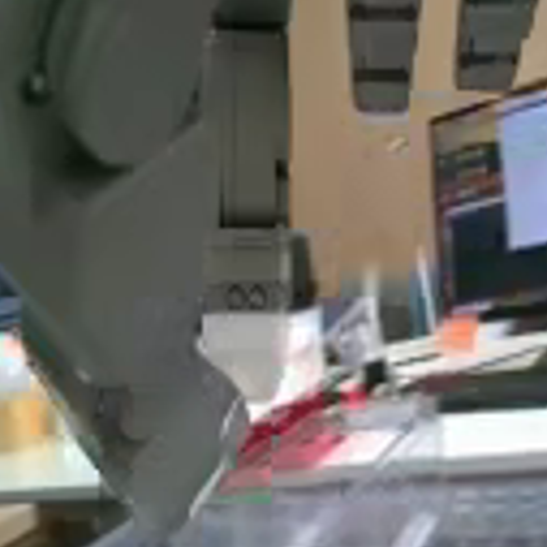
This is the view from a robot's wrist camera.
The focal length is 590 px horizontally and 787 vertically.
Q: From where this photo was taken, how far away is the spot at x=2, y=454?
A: The spot at x=2, y=454 has a depth from the camera of 1.36 meters.
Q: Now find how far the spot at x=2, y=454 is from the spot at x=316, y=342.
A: Straight-line distance, the spot at x=316, y=342 to the spot at x=2, y=454: 0.73 meters.
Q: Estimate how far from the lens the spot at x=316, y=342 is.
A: The camera sees the spot at x=316, y=342 at a depth of 1.49 meters.
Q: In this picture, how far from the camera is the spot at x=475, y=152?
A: The spot at x=475, y=152 appears at a camera distance of 1.11 meters.
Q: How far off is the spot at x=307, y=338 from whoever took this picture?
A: The range from the camera to the spot at x=307, y=338 is 1.47 meters.
